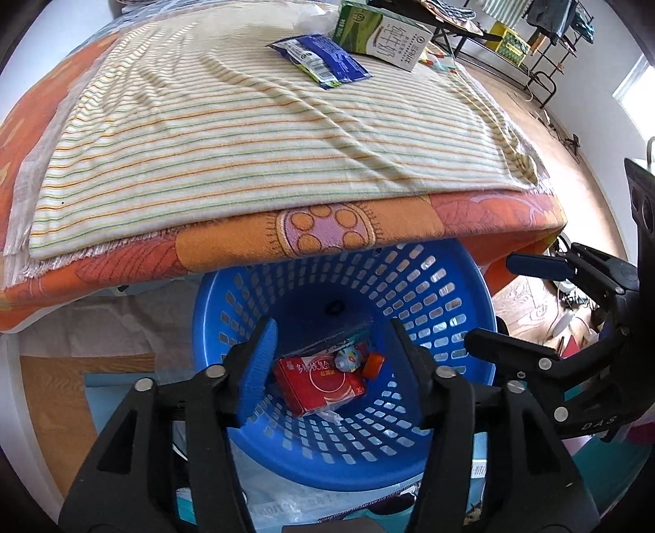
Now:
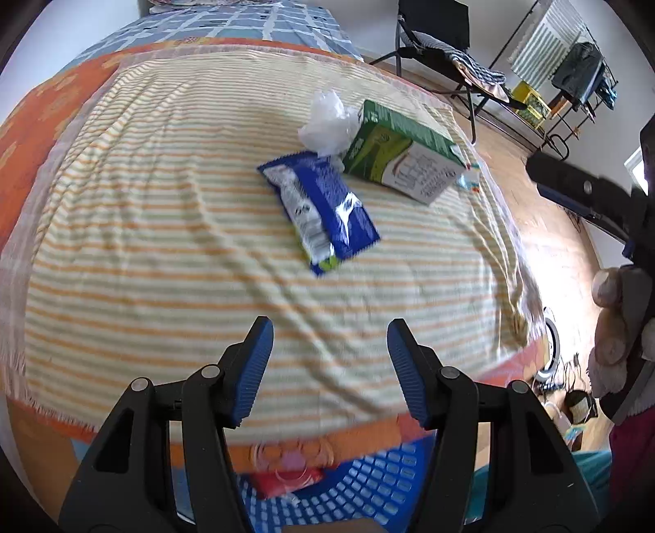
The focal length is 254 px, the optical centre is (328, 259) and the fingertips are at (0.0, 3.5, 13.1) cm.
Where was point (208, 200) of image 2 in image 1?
[228, 64]
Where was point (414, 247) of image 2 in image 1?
[403, 87]
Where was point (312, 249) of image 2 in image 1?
[318, 75]
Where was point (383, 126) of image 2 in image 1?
[357, 8]
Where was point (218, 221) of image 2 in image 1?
[238, 70]
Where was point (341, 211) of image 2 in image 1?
[337, 57]
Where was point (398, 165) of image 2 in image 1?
[376, 37]
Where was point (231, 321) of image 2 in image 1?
[254, 114]
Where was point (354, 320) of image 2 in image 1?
[363, 115]
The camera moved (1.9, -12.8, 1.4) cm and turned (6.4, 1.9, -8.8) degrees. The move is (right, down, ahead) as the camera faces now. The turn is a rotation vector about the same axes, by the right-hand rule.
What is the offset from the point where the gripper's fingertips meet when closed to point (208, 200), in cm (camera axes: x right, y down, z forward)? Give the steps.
Same point in image 1: (228, 64)
Lens distortion: too large to triangulate
Depth ≈ 17.0 cm
Right of the camera ≈ -8.9 cm
Down from the camera ≈ -4.4 cm
Offset = (right, down, depth) - fingertips = (-8.9, -4.4, 17.0) - (0.0, 3.5, 13.1) = (-8.9, -7.9, 3.9) cm
Between the fingers? no
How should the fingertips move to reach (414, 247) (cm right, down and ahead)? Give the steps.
Same point in image 1: (403, 87)
Lens distortion: too large to triangulate
Depth ≈ 21.6 cm
Right of the camera ≈ 7.7 cm
Down from the camera ≈ -1.0 cm
Offset = (right, down, depth) - fingertips = (7.7, -1.0, 21.6) - (0.0, 3.5, 13.1) = (7.7, -4.5, 8.5) cm
Between the fingers? no
